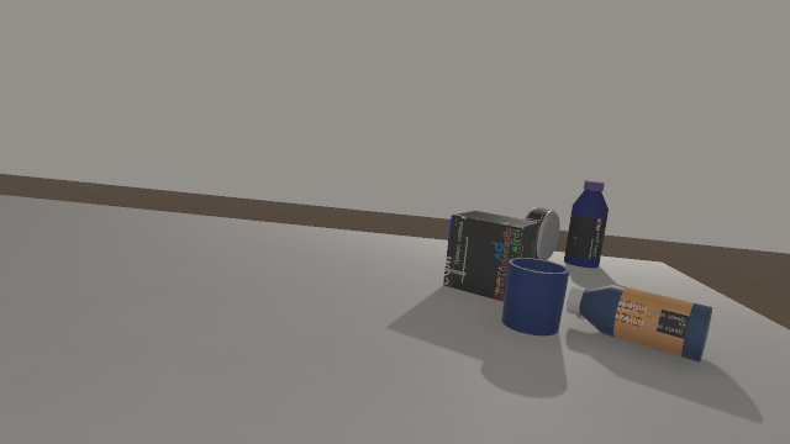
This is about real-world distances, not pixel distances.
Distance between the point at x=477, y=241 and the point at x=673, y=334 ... 23.0 centimeters
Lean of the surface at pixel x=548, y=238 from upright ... 0°
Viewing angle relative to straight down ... 80°
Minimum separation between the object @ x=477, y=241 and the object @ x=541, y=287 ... 3.5 centimeters
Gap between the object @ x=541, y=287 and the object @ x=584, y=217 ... 29.9 centimeters
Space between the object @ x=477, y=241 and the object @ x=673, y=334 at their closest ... 7.0 centimeters
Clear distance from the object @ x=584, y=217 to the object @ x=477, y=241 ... 20.6 centimeters
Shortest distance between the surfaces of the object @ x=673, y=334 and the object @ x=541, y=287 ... 0.8 centimeters
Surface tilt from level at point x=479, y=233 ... 90°
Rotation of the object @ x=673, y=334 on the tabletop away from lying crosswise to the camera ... 36°
